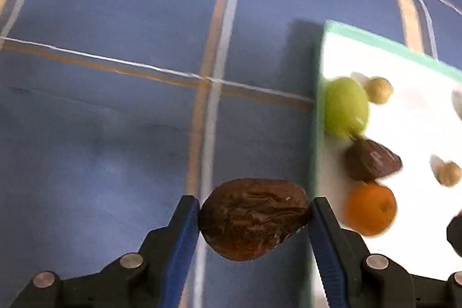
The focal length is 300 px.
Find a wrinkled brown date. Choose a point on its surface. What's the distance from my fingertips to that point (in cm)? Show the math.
Where the fingertips would meet: pixel (249, 201), depth: about 13.1 cm
Wrinkled brown date: pixel (246, 218), depth: about 10.5 cm
Forward = object depth - fingertip depth = 10.5 - 13.1 = -2.6 cm
Right of the fingertips: about -0.1 cm
Down from the fingertips: about 0.0 cm
Total distance = sqrt(forward^2 + right^2 + down^2) = sqrt((-2.6)^2 + (-0.1)^2 + 0.0^2) = 2.6 cm
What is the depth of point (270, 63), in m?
0.244
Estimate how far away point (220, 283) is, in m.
0.177
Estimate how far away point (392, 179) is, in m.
0.231
